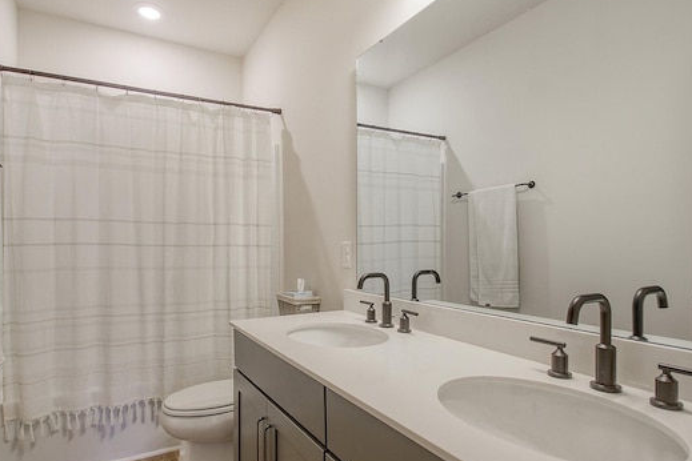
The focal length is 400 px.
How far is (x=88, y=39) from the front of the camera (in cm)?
254

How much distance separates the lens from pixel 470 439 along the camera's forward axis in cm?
66

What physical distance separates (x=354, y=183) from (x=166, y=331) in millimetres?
1340

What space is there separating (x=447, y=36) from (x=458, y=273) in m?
0.82

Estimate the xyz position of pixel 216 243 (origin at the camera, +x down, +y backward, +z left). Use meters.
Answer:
(0.08, -2.31, 0.77)

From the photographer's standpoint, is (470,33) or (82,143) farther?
(82,143)

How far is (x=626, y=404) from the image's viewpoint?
80 centimetres

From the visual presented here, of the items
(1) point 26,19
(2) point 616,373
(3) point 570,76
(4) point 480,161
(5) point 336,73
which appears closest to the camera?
(2) point 616,373

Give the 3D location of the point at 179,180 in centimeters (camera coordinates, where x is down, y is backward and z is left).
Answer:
(-28, -224, 96)

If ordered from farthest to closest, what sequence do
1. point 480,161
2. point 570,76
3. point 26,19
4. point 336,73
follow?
point 26,19 > point 336,73 > point 480,161 > point 570,76

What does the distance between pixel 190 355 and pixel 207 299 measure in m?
0.33

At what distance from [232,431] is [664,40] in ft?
6.69

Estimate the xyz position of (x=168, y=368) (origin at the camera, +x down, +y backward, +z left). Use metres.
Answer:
(0.78, -2.16, 1.00)

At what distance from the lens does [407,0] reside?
1.55 metres

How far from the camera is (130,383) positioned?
6.84 ft

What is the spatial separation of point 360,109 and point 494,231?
0.86 m

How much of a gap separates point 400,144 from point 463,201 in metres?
0.41

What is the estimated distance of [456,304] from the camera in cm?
138

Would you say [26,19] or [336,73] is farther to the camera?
[26,19]

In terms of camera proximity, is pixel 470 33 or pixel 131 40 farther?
pixel 131 40

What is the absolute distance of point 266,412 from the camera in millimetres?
1308

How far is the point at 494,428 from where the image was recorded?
37.1 inches

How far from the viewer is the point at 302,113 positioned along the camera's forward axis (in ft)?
7.53
